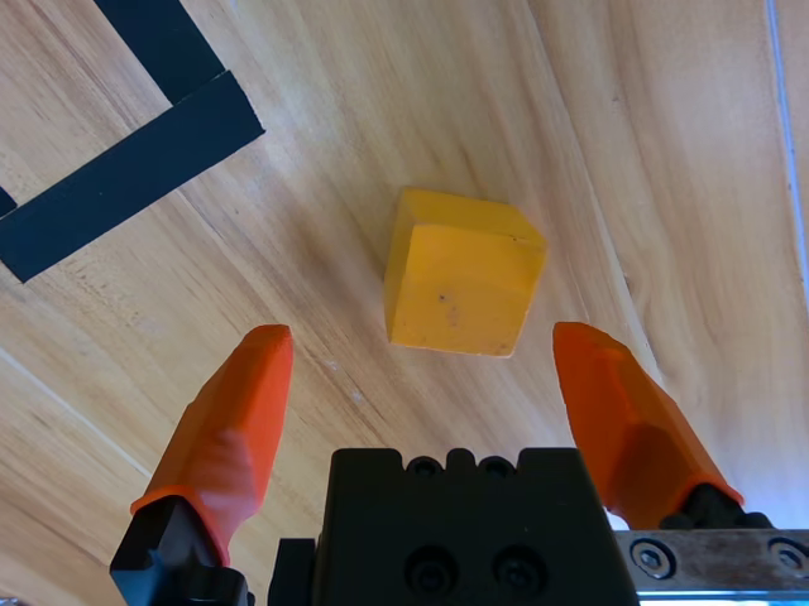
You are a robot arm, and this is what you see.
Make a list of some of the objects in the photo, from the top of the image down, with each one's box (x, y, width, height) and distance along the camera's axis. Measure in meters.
- black tape strip: [95, 0, 130, 104], 0.140 m
- black tape strip: [0, 72, 264, 210], 0.153 m
- black tape strip: [0, 187, 16, 30], 0.158 m
- yellow cube: [384, 188, 163, 168], 0.143 m

